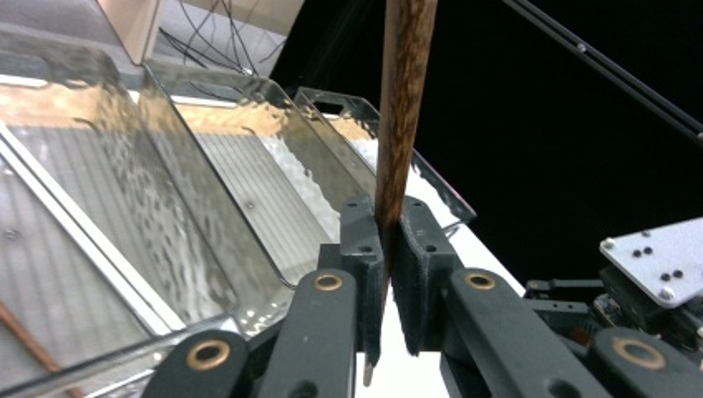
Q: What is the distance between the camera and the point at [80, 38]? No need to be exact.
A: 55 in.
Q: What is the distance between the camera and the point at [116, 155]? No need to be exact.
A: 12 in.
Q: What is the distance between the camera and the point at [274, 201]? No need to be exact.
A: 16 in.
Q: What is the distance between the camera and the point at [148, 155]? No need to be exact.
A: 10 in.
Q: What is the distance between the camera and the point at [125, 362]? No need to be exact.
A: 7 in.
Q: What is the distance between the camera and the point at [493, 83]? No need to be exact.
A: 46 in.
